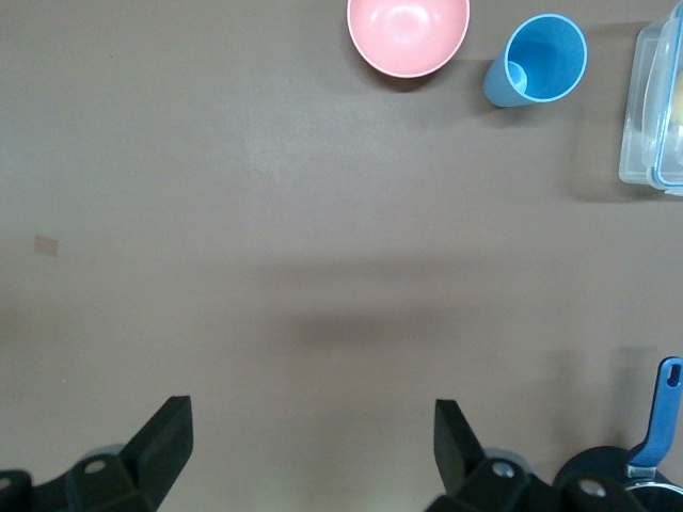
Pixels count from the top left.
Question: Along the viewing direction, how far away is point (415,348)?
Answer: Looks like 574 millimetres.

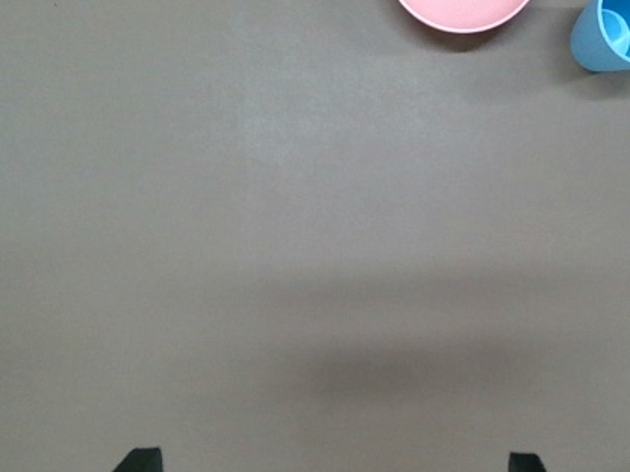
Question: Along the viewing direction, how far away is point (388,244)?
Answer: Looks like 547 millimetres.

